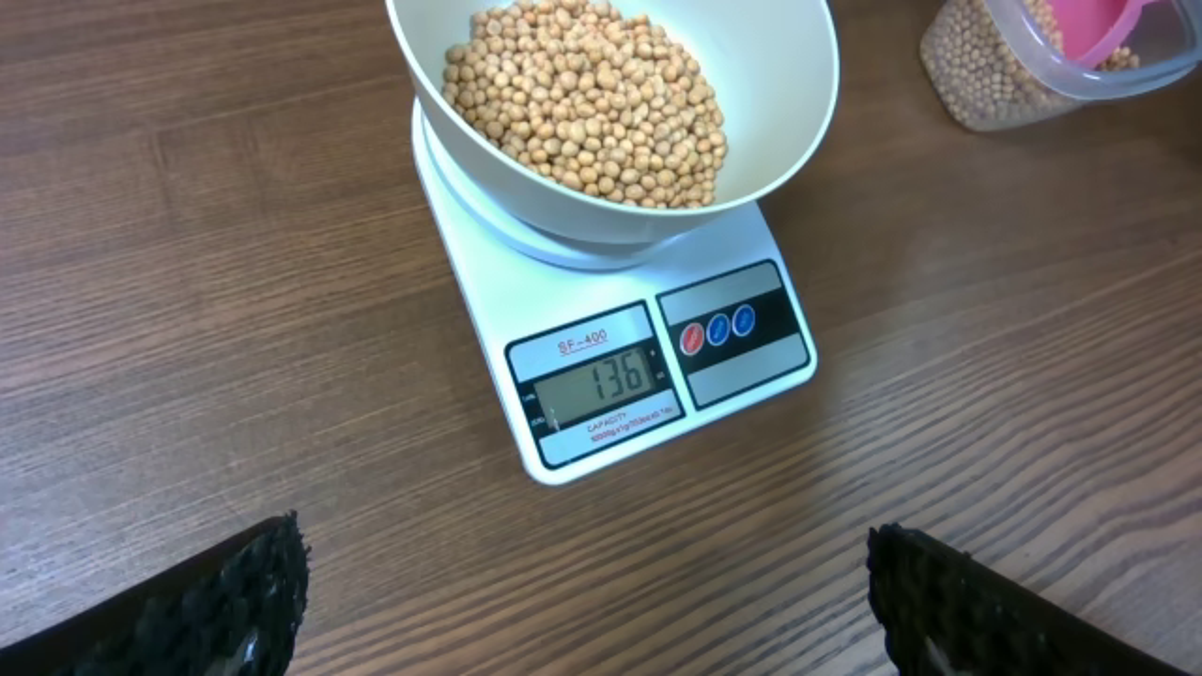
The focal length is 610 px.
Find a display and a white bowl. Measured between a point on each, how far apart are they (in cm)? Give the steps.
Display: pixel (611, 378), depth ≈ 26.3 cm
White bowl: pixel (761, 46), depth ≈ 26.3 cm
Offset in the image plane ≈ 15.8 cm
Depth offset = 26.3 − 26.3 = 0.0 cm
Distance = √(offset in the image plane² + depth offset²) = √(15.8² + 0.0²) = 15.8 cm
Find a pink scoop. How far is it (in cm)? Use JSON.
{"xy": [1086, 46], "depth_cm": 33.1}
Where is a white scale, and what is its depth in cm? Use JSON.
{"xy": [645, 338], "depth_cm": 27.1}
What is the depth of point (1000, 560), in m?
0.311
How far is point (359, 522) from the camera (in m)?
0.240
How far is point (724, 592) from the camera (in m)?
0.270
